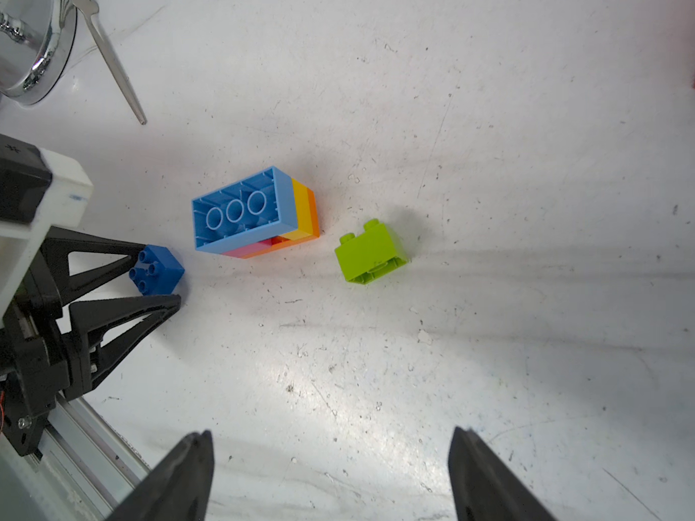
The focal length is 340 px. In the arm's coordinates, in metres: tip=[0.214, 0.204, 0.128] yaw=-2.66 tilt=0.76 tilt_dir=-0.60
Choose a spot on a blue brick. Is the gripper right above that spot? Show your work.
Blue brick: at (243, 214)
Spot straight below the gripper: (411, 388)
Gap right in the image ≈ -0.082 m
Gap up in the image ≈ 0.091 m
Image right, in the arm's axes = (cos(yaw), sin(yaw)) = (cos(-2.66), sin(-2.66)) = (-0.886, -0.463)
Image up, in the arm's axes = (-sin(yaw), cos(yaw)) = (0.463, -0.886)
Move = gap right · image right + gap up · image up = -0.082 · (-0.886, -0.463) + 0.091 · (0.463, -0.886) = (0.115, -0.043) m
Target = tip + move = (0.214, 0.204) + (0.115, -0.043) = (0.329, 0.161) m
Distance to move = √(0.115² + (-0.043)²) = 0.123 m
Lined up (within 0.02 m)? 0.123 ≥ 0.02, so no
